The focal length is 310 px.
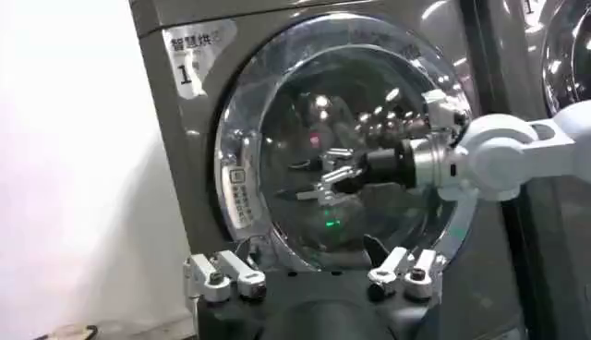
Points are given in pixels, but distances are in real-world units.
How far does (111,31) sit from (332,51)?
106.3cm

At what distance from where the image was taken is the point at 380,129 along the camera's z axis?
628 millimetres

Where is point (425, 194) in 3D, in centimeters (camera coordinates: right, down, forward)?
(27.5, 4.4, 64.8)

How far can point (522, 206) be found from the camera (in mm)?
731

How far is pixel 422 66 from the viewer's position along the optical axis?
0.60 meters

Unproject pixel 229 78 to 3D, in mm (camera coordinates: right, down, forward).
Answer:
(-117, -166, 532)

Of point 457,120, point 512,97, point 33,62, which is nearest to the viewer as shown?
point 457,120

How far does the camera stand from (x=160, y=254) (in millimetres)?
1240

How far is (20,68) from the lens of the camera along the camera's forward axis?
3.617ft

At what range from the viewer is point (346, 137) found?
0.62 m

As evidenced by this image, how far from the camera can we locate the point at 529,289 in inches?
29.05

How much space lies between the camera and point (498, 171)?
37.6cm

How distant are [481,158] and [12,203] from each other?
145.0cm

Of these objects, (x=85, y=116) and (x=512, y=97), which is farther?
(x=85, y=116)

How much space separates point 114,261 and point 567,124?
1.39 m

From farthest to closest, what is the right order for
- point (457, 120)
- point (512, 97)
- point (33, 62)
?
point (33, 62) → point (512, 97) → point (457, 120)

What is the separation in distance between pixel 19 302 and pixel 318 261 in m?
1.21

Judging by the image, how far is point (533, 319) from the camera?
732 mm

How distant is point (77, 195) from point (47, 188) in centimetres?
9.8

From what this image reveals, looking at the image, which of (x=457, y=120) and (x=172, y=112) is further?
(x=172, y=112)

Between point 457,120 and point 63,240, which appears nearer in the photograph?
point 457,120

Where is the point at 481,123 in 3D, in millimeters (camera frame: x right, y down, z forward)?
(234, -64, 382)

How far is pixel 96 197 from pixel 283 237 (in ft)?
3.23
